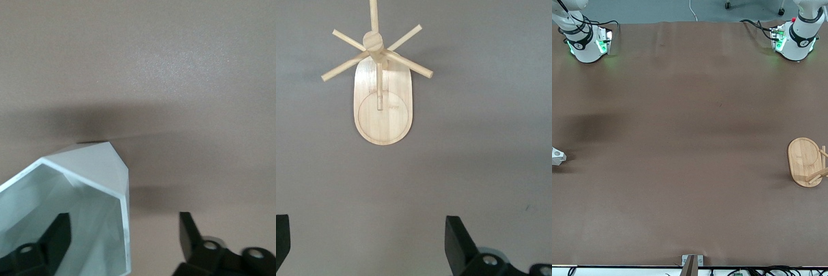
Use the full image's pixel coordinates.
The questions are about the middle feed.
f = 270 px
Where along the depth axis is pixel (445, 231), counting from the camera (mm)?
About 154 mm.
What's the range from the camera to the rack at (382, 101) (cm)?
About 44.8 cm.
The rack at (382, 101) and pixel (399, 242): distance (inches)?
About 16.0 in.
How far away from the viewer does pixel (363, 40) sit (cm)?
About 32.4 cm.
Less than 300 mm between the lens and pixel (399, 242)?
Nope.
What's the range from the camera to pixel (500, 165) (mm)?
About 669 mm.
